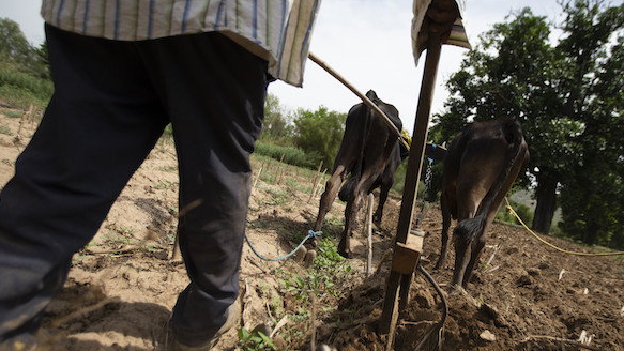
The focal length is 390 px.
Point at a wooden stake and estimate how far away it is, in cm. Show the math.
Pixel: (369, 233)
Opposite edges: (368, 273), (370, 194)
Apparent span = sqrt((370 - 368)^2 + (273 - 194)^2) = 79 px
Real span: about 50.1 cm
Depth = focal length * real span / apparent span = 390 * 50.1 / 79 = 247.3 cm
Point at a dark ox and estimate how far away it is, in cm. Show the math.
Pixel: (477, 186)
Opposite edges: (452, 283), (501, 118)
Apparent span = sqrt((501 - 452)^2 + (283 - 118)^2) = 172 px
Real span: about 103.9 cm
Depth = focal length * real span / apparent span = 390 * 103.9 / 172 = 235.6 cm
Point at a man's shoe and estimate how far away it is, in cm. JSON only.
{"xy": [214, 338], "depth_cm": 119.8}
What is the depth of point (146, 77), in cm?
105.0
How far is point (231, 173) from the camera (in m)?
1.065
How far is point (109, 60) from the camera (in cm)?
100.4
